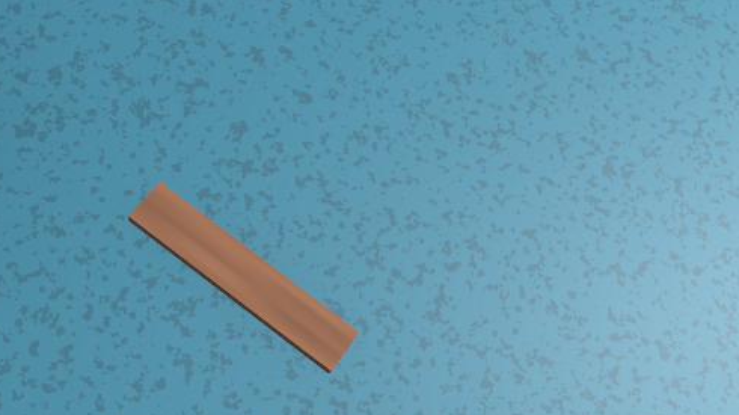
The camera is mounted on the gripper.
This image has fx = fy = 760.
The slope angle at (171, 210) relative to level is 0 degrees.
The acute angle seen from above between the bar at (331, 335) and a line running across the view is 34 degrees.
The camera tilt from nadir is 26 degrees.
